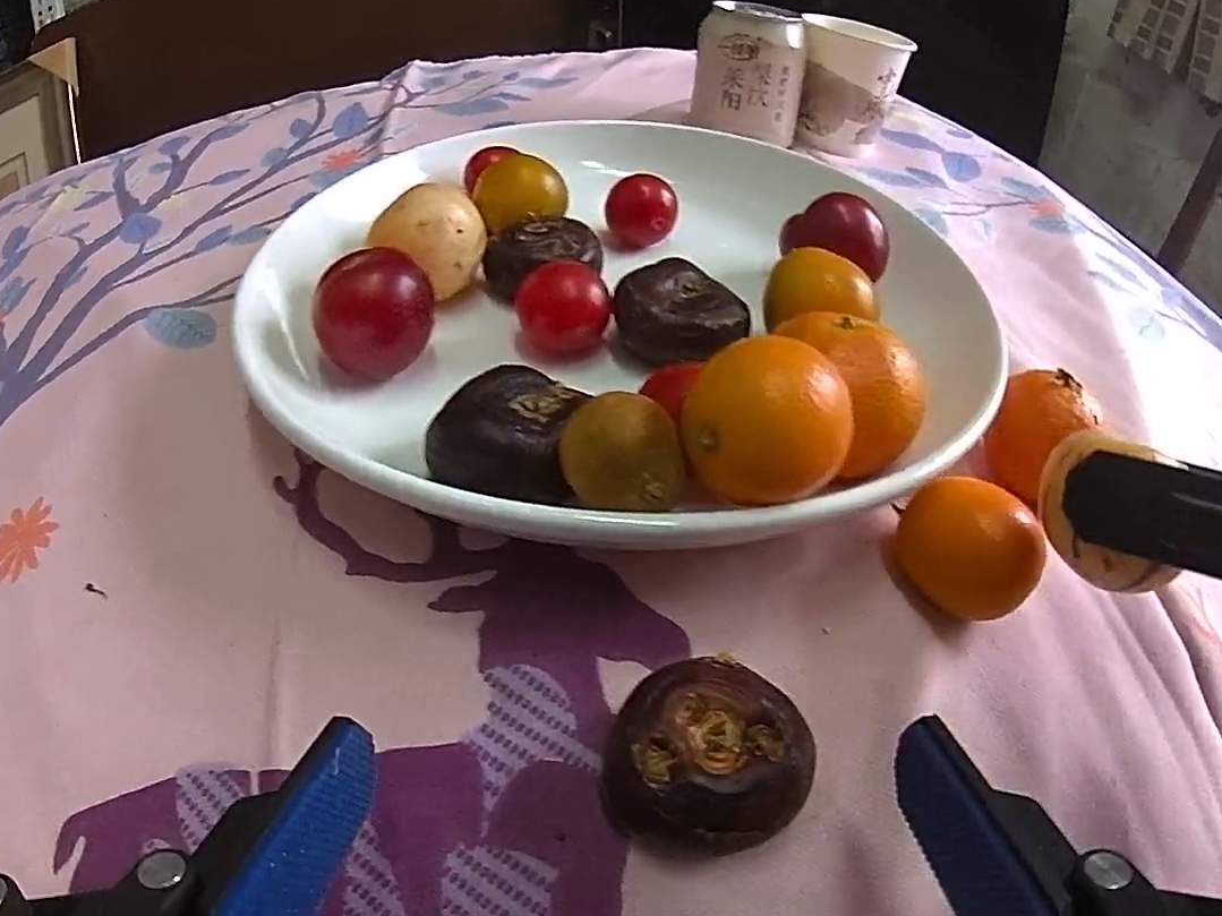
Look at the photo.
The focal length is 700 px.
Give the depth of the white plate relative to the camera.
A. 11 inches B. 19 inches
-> A
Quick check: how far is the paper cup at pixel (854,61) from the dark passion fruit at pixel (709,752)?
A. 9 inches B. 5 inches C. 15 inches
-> C
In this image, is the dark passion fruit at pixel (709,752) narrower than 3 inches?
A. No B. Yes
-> B
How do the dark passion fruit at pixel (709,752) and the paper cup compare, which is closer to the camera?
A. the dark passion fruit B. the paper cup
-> A
